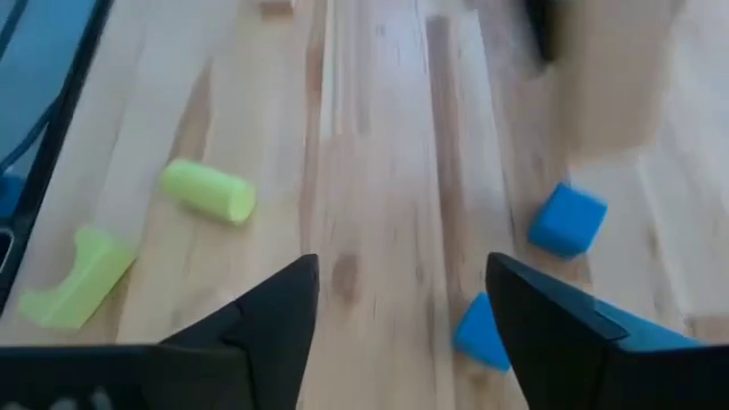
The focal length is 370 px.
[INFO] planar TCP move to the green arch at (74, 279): left: 20.0 centimetres, down: 6.9 centimetres
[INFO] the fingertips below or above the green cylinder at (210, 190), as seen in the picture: below
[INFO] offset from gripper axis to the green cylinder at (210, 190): left: 12.0 centimetres, down: 2.2 centimetres
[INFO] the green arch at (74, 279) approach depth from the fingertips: 10.5 centimetres
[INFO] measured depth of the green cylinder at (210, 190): 24.9 centimetres
